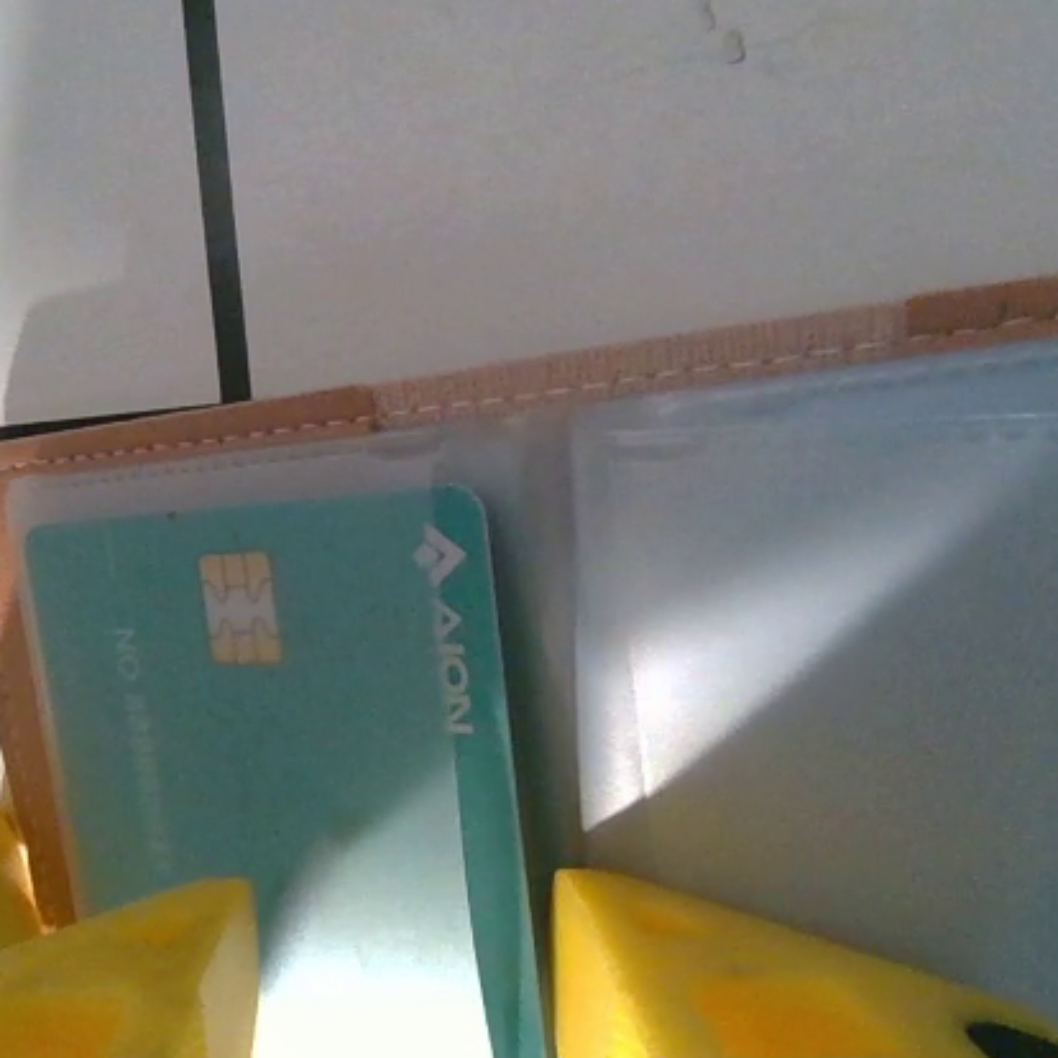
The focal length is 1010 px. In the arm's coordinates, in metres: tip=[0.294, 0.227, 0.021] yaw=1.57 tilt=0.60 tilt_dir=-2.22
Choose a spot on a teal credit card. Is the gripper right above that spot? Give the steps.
Teal credit card: at (305, 698)
Where the gripper would land: (408, 921)
Gap right in the image ≈ -0.010 m
Gap up in the image ≈ 0.020 m
Image right, in the arm's axes = (cos(yaw), sin(yaw)) = (cos(1.57), sin(1.57)) = (0.001, 1.000)
Image up, in the arm's axes = (-sin(yaw), cos(yaw)) = (-1.000, 0.001)
Move = gap right × image right + gap up × image up = -0.010 × (0.001, 1.000) + 0.020 × (-1.000, 0.001) = (-0.020, -0.010) m
Goal = tip + move = (0.294, 0.227) + (-0.020, -0.010) = (0.274, 0.217) m
Length of the move = √((-0.020)² + (-0.010)²) = 0.022 m
Lined up (within 0.02 m)? 0.022 ≥ 0.02, so no
